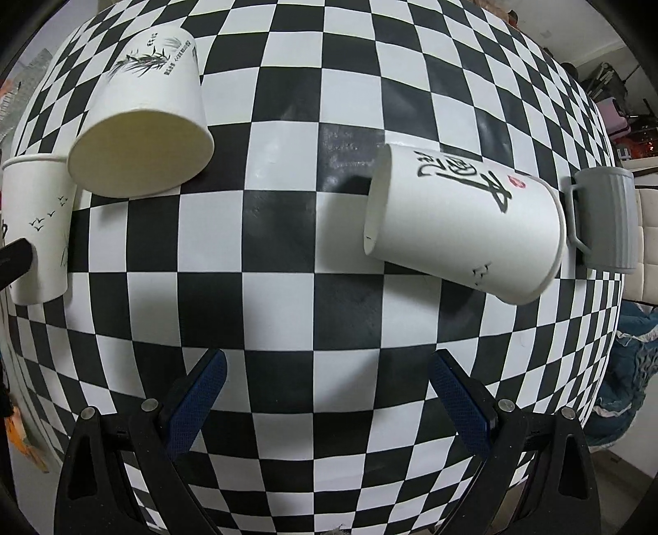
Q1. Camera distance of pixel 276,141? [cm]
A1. 10.7 cm.

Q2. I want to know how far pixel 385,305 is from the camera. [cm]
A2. 12.3 cm.

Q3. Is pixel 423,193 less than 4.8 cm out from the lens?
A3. No.

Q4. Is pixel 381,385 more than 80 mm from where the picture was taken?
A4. Yes.

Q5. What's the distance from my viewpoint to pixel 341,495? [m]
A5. 0.136 m.

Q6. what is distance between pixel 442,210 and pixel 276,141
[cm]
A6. 8.2 cm.

